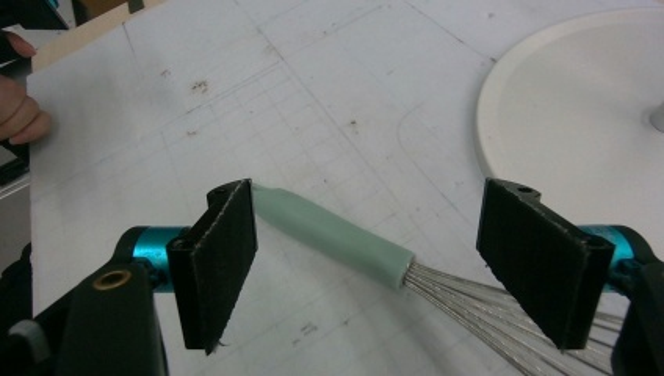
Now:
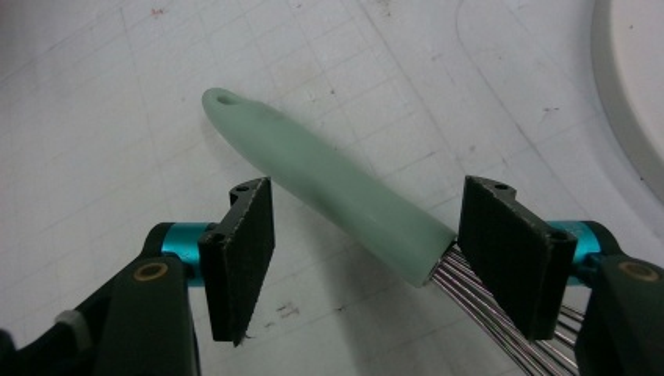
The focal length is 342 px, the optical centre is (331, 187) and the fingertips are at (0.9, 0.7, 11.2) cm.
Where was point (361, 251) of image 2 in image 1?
[356, 280]
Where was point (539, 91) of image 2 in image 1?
[451, 173]
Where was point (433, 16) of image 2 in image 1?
[383, 133]
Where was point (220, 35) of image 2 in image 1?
[241, 147]
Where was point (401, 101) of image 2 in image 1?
[371, 184]
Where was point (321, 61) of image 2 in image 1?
[315, 162]
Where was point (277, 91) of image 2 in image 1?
[287, 182]
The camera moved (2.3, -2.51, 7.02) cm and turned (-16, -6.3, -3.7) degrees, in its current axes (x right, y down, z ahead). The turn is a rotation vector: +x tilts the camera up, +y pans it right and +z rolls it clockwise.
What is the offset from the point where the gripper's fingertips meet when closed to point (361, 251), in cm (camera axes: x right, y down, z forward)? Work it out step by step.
Match in image 1: (356, 280)
Lens distortion: small
With the camera's turn undone = (356, 280) rotated by (16, 6.3, 3.7) degrees = (390, 185)
Shift in y = 185 − 251 = -66 px
Pixels from centre = 185 − 187 = -2 px
Depth = (focal length × move down − pixels from centre × move ahead) ÷ shift = (342 × (-2.51) − (-2) × 7.02) ÷ (-66) = (-858.42 − (-14.04)) ÷ (-66) = -844.38 ÷ (-66) = 12.8 cm
Right of the camera = (x − centre x) × depth ÷ focal length = (361 − 331) × 12.8 ÷ 342 = 1.1 cm
Down from the camera = (y − centre y) × depth ÷ focal length = (251 − 187) × 12.8 ÷ 342 = 2.4 cm
From the fingertips = (right, down, depth) − fingertips = (1.1, 2.4, 12.8) − (0.9, 0.7, 11.2) = (0.2, 1.7, 1.6) cm
Between the fingers? no
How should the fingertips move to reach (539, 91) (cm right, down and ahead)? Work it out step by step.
Match in image 1: (451, 173)
Lens distortion: small, but the shift is too small to rely on once the turn is undone
Depth ≈ 12.9 cm
Right of the camera = (x − centre x) × depth ÷ focal length = (539 − 331) × 12.9 ÷ 342 = 7.8 cm
Down from the camera = (y − centre y) × depth ÷ focal length = (91 − 187) × 12.9 ÷ 342 = -3.6 cm
From the fingertips = (right, down, depth) − fingertips = (7.8, -3.6, 12.9) − (0.9, 0.7, 11.2) = (6.9, -4.3, 1.7) cm
Between the fingers? no
